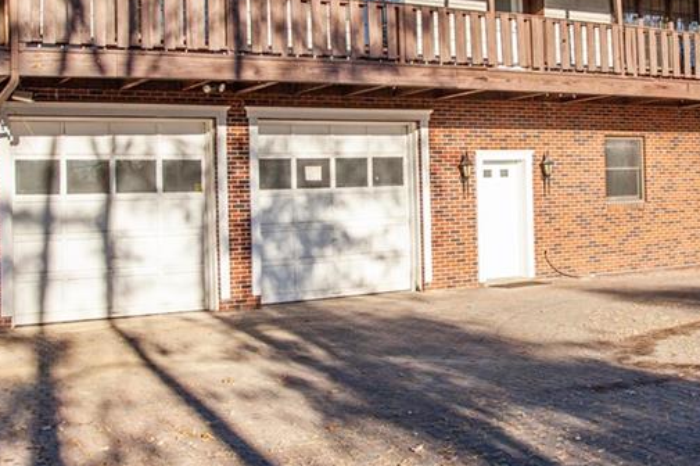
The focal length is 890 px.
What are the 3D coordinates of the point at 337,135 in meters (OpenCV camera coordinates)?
(-0.17, -1.48, 13.44)

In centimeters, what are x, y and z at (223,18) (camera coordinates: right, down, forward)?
(-160, -275, 1148)

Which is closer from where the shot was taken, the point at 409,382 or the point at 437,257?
the point at 409,382

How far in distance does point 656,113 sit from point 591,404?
10.3 m

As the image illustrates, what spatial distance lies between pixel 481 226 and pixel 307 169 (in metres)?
3.32

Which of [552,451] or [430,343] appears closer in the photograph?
[552,451]

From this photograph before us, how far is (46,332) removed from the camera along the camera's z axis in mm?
11353

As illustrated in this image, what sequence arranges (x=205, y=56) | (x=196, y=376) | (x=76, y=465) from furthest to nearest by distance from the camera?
(x=205, y=56)
(x=196, y=376)
(x=76, y=465)

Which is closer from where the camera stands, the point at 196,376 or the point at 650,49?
the point at 196,376

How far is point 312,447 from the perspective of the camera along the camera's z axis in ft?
20.8

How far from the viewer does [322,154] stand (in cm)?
1332

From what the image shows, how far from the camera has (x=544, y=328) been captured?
10.7 meters

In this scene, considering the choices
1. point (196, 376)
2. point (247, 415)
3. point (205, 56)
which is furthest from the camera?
point (205, 56)

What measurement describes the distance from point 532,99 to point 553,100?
45 cm

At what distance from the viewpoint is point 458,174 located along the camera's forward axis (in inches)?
564

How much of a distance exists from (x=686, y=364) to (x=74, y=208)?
25.3 feet

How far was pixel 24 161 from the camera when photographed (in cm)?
1166

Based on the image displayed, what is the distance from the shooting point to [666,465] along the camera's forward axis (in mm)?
5744

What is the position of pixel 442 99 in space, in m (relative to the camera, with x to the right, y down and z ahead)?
(1.48, -2.13, 14.03)

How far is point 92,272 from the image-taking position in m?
12.0

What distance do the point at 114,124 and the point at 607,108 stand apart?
8509 mm

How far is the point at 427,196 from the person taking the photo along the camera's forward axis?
46.2ft

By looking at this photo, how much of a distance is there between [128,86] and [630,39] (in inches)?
320
